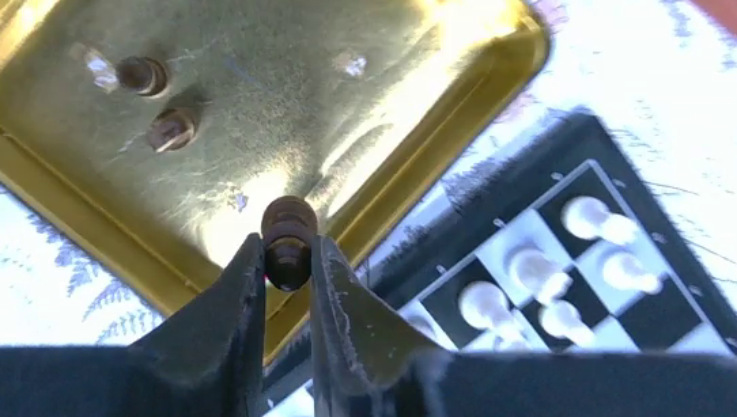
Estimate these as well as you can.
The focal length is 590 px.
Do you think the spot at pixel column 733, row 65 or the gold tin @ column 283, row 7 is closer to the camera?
The gold tin @ column 283, row 7
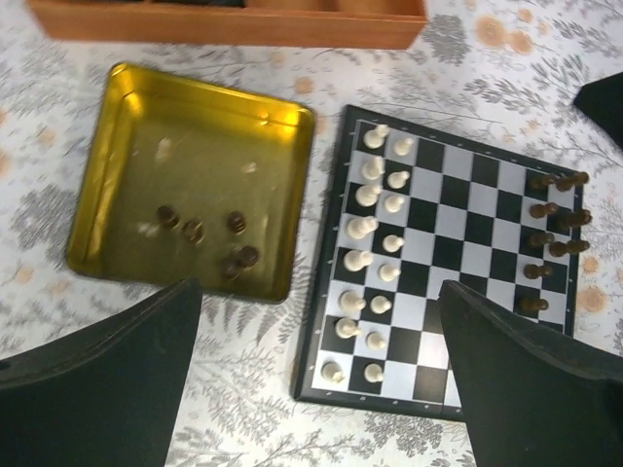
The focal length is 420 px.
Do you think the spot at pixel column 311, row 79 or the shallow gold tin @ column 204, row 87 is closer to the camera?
The shallow gold tin @ column 204, row 87
